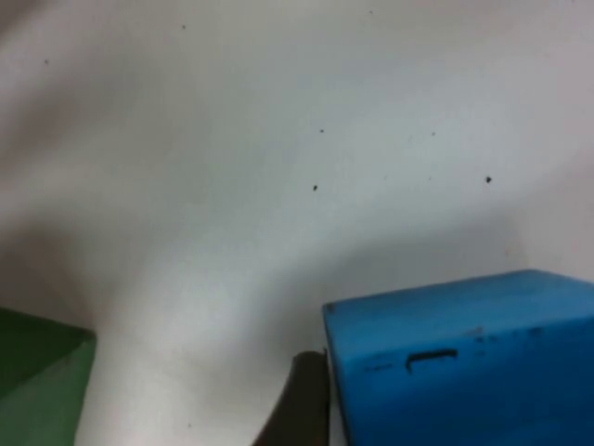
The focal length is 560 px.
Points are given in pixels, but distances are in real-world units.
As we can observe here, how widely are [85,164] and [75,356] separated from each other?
1.74 inches

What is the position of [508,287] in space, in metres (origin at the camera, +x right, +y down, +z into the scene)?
(0.045, 0.010, 0.120)

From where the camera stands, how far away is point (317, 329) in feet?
0.45

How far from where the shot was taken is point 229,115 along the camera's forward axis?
13.5 cm

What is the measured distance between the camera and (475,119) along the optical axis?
0.14 metres

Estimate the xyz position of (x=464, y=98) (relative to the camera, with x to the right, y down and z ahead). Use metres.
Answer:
(0.041, -0.034, 0.137)

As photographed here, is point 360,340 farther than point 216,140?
No

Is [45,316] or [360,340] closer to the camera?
[360,340]

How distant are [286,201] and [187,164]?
0.082ft

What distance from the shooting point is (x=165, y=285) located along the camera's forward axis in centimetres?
13.6

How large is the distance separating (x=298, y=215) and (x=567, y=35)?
7.8 cm

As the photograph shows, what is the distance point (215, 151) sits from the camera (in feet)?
0.44

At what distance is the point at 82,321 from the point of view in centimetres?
13.6

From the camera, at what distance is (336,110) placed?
0.14 m

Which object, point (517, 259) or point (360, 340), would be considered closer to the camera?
point (360, 340)

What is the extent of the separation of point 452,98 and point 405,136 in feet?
0.05

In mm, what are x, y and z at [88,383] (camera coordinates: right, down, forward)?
(-49, 34, 136)

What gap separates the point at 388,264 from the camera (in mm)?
138

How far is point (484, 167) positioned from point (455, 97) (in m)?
0.02

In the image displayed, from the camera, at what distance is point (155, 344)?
5.37 inches
